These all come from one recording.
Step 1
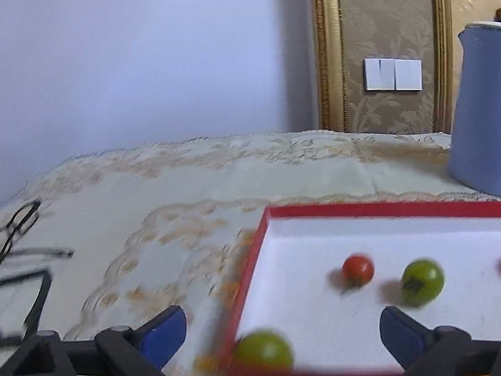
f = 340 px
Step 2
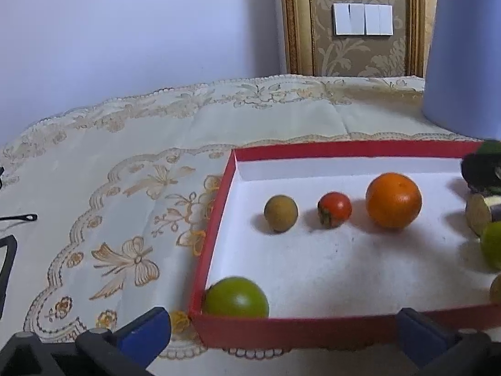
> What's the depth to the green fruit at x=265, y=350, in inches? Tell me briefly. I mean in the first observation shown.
7.4 inches from the camera.
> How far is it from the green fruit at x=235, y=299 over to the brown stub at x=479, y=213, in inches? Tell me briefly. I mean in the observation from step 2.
7.6 inches or so.
